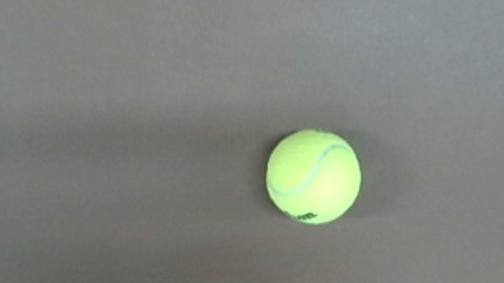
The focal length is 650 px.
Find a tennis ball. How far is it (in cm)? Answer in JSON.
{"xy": [313, 168], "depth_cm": 44.7}
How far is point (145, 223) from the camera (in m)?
0.514
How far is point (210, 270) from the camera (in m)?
0.526
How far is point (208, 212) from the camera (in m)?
0.513
